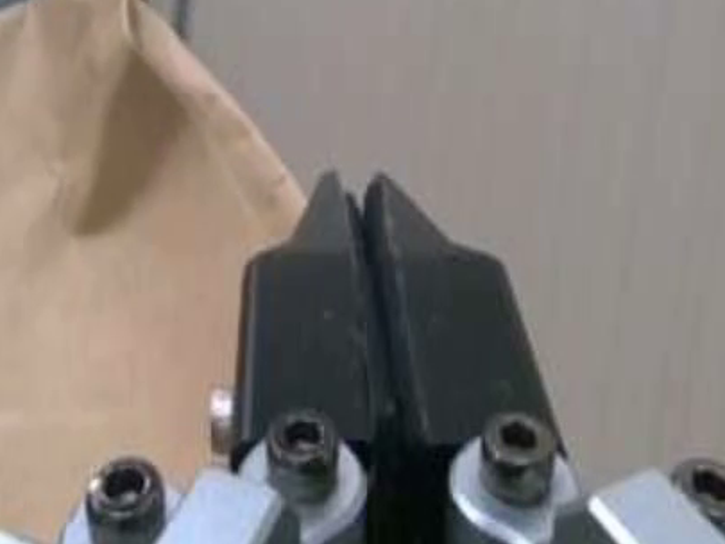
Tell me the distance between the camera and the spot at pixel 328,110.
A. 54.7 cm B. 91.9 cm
B
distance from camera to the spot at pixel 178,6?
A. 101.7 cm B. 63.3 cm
A
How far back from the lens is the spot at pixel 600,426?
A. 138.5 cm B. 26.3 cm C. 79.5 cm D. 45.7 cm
C
